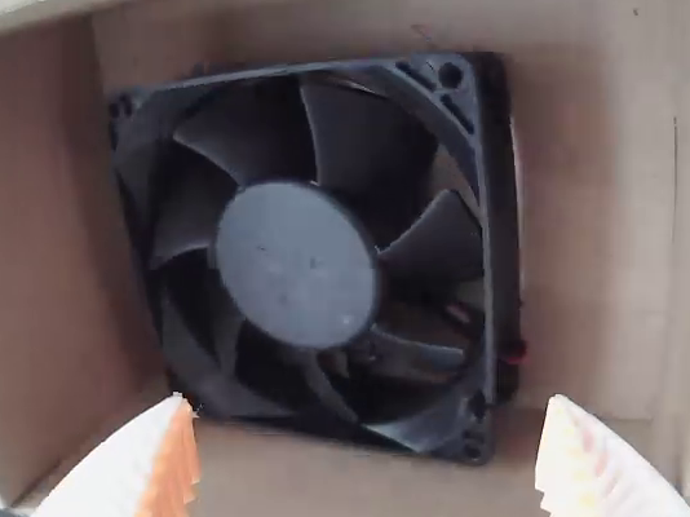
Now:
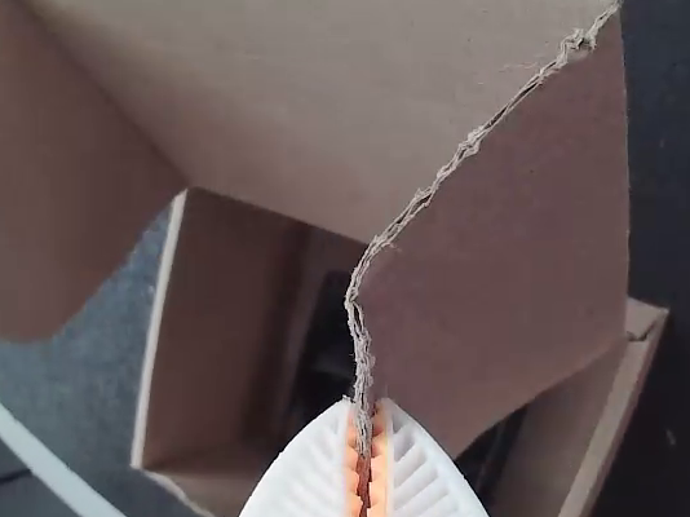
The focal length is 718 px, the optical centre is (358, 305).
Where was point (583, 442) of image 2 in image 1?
[638, 212]
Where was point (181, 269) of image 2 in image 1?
out of view
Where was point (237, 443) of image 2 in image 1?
[131, 404]
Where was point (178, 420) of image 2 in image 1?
[21, 415]
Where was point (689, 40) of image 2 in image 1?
out of view
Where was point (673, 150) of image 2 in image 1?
out of view
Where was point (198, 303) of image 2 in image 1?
out of view
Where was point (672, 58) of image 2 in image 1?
out of view
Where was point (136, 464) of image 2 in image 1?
out of view
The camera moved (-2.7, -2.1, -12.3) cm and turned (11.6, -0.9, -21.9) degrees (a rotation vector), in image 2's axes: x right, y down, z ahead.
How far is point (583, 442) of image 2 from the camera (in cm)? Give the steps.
Match in image 1: (638, 212)
Lens distortion: too large to triangulate
Estimated depth ≈ 27.6 cm
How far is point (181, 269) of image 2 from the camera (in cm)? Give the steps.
Match in image 1: out of view, so can't triangulate
Estimated depth ≈ 26.8 cm
